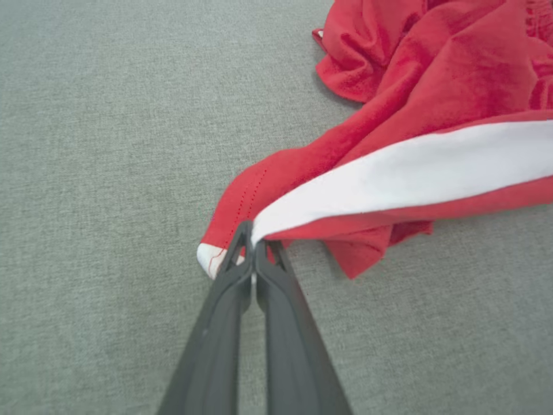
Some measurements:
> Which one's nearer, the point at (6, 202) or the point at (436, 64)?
The point at (6, 202)
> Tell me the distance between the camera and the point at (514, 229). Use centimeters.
16.2cm
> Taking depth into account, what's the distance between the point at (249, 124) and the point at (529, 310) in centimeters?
17.3cm
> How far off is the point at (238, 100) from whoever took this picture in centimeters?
16.9cm
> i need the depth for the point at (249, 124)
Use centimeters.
16.1cm
